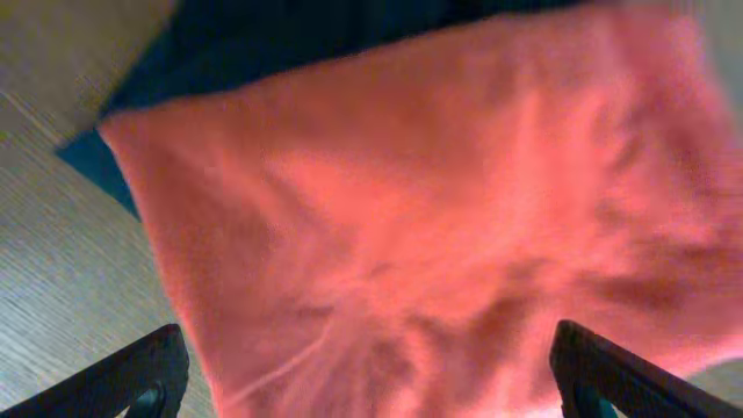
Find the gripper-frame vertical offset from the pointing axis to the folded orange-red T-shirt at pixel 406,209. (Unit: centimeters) For the arm to point straight at the folded orange-red T-shirt at pixel 406,209, its up/down shift in the gripper's frame is 2.0 cm down.
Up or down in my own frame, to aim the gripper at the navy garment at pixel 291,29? In the gripper's own frame, the vertical direction toward the navy garment at pixel 291,29 is up.
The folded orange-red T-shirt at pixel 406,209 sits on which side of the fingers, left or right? Right.
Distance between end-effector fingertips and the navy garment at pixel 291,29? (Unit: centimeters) Something like 18.1 cm.
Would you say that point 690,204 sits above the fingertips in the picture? Yes.
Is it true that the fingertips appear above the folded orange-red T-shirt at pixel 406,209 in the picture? No.
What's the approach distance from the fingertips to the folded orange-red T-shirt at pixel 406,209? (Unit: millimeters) The folded orange-red T-shirt at pixel 406,209 is 118 mm ahead.
